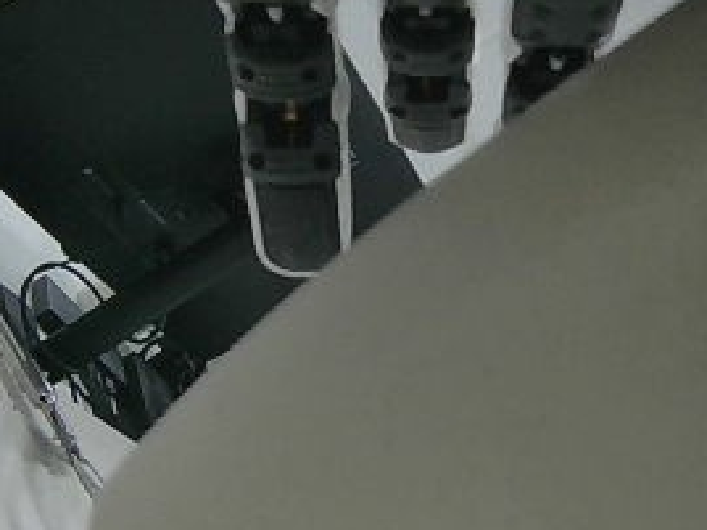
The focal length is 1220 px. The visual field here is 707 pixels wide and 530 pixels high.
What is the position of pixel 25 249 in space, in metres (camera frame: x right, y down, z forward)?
(-0.348, -0.017, 1.320)

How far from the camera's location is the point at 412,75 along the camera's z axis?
0.214 m

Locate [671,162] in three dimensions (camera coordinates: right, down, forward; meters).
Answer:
(0.027, -0.009, 0.102)

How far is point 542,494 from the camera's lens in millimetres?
110

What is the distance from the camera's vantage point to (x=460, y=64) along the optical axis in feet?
0.691

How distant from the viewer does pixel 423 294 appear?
11.4cm

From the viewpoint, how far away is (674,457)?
0.105 meters

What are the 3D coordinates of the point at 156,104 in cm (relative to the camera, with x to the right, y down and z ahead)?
(-16.8, -13.8, 106.0)

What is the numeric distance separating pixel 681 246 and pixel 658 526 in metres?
0.026

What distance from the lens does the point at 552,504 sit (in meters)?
0.110

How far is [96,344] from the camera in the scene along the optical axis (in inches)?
44.19

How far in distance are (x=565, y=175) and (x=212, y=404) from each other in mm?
47

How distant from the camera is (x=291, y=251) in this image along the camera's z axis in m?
0.219

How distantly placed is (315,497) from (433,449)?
1.4 centimetres

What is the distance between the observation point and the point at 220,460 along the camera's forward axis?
127mm

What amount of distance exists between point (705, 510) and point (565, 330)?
20 millimetres

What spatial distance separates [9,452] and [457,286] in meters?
0.793

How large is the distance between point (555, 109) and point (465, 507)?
38mm
